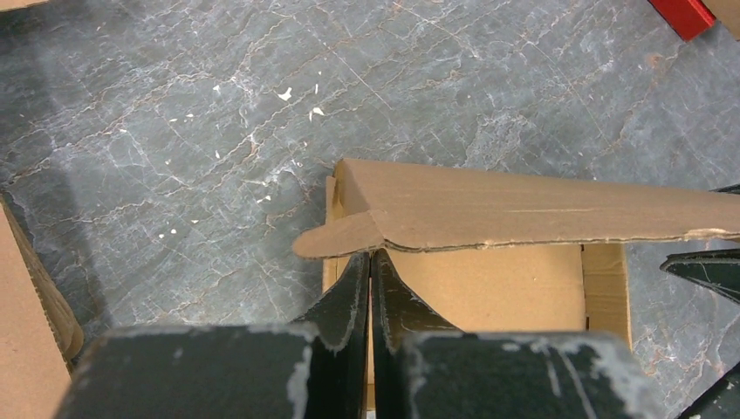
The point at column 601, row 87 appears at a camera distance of 33.8cm.
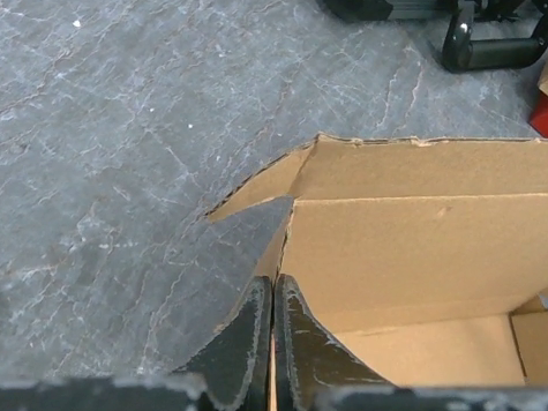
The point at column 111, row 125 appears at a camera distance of 30.7cm.
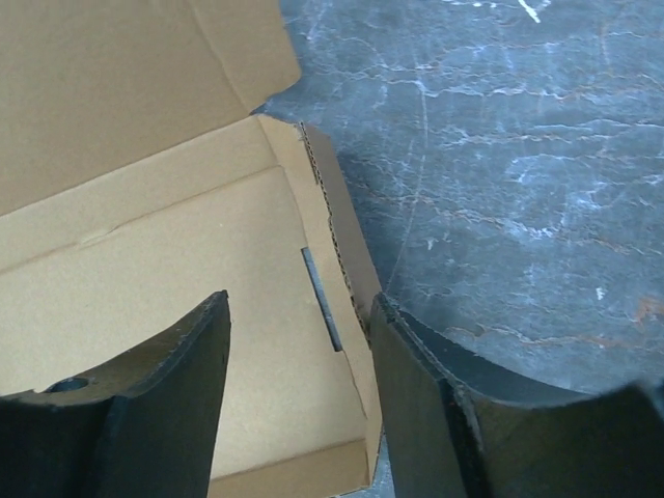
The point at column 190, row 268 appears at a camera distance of 21.4cm.
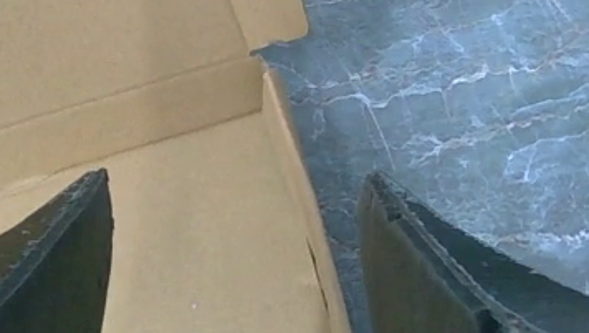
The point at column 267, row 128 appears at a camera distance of 25.6cm.
